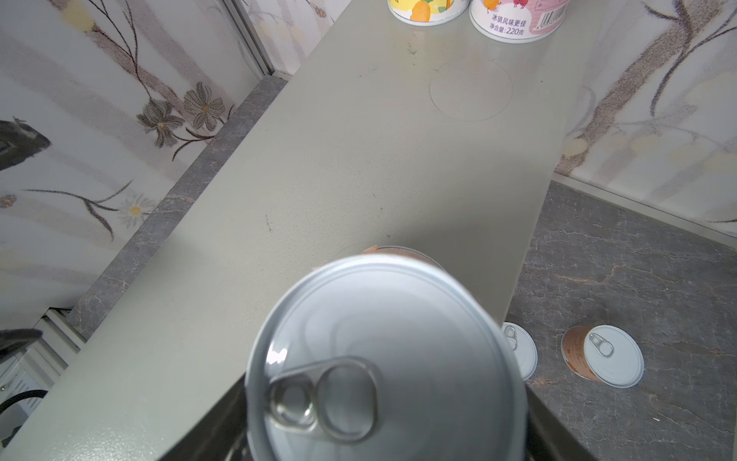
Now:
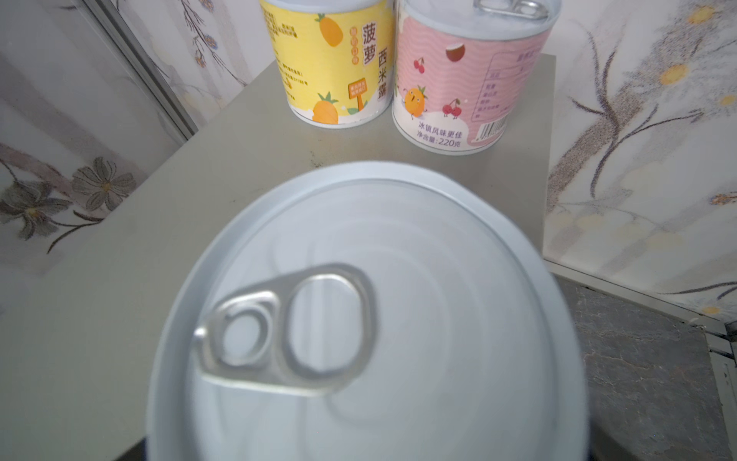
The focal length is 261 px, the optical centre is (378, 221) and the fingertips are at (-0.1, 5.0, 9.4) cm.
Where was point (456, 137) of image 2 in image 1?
[521, 25]
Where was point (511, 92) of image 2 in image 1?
out of view
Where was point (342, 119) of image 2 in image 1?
[433, 17]
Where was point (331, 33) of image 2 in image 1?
out of view
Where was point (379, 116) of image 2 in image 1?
[460, 15]
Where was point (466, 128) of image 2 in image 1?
[530, 17]
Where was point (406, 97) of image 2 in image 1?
out of view
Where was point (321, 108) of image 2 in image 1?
[418, 7]
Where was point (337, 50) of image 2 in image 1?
out of view
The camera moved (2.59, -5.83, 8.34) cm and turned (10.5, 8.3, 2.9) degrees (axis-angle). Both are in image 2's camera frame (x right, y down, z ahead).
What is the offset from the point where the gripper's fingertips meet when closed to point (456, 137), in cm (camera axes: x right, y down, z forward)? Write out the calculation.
Same point in image 1: (521, 25)
Lens distortion: small, but non-square pixels can throw off triangulation
Depth ≈ 14.5 cm
Right of the camera ≈ 4.4 cm
Down from the camera ≈ -4.4 cm
From the fingertips = (right, down, depth) - fingertips = (4.4, -4.4, 14.5) - (-0.1, 5.0, 9.4) = (4.5, -9.4, 5.1) cm
Between the fingers? no
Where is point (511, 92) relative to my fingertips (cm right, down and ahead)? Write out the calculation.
Same point in image 1: out of view, so can't triangulate
Depth ≈ 12.8 cm
Right of the camera ≈ 6.5 cm
Down from the camera ≈ -5.9 cm
From the fingertips = (right, down, depth) - fingertips = (6.5, -5.9, 12.8) - (-0.1, 5.0, 9.4) = (6.6, -10.9, 3.4) cm
Between the fingers? no
